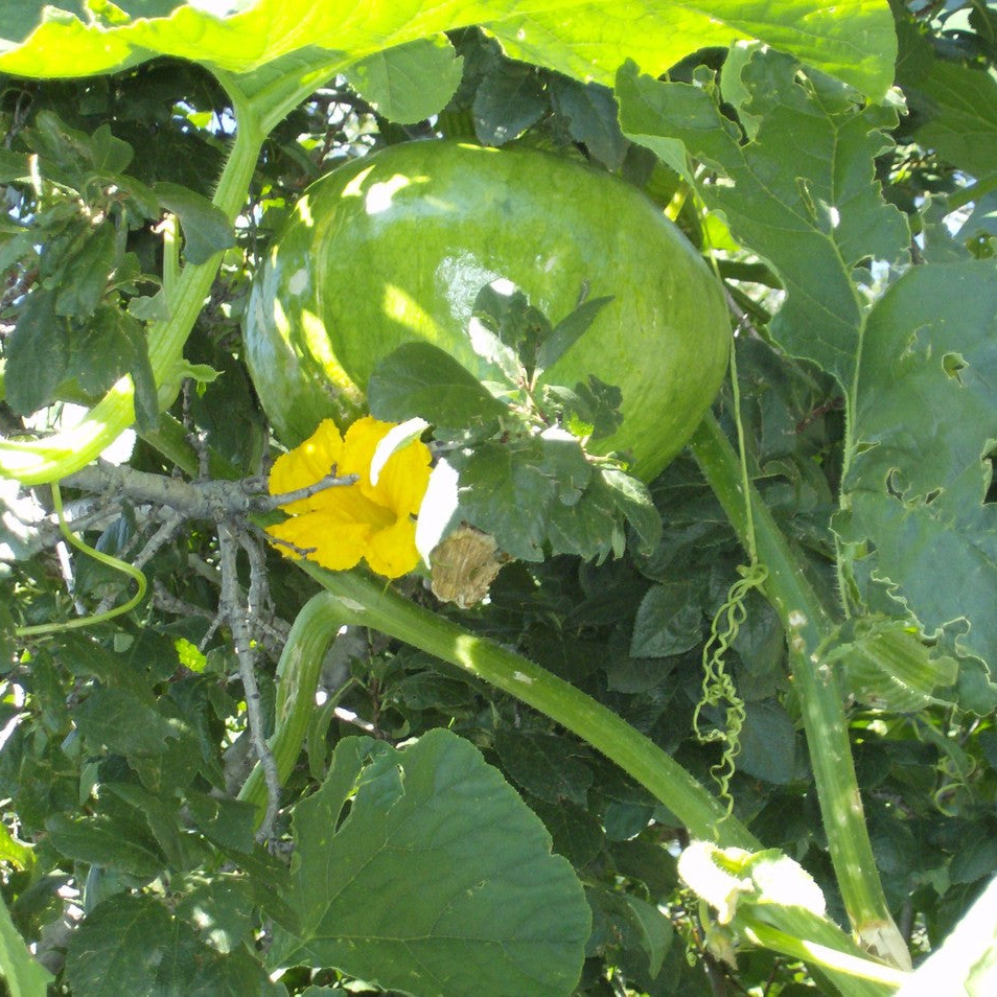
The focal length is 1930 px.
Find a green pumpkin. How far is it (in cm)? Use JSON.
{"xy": [467, 241], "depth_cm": 113.3}
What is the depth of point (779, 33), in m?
1.103
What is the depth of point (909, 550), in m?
1.069
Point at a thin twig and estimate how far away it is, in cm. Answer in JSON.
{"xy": [248, 669], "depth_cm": 114.3}
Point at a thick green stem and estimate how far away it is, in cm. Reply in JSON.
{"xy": [812, 692], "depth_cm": 113.4}
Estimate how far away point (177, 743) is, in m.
1.132
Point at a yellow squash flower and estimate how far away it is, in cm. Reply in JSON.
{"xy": [356, 504], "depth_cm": 115.5}
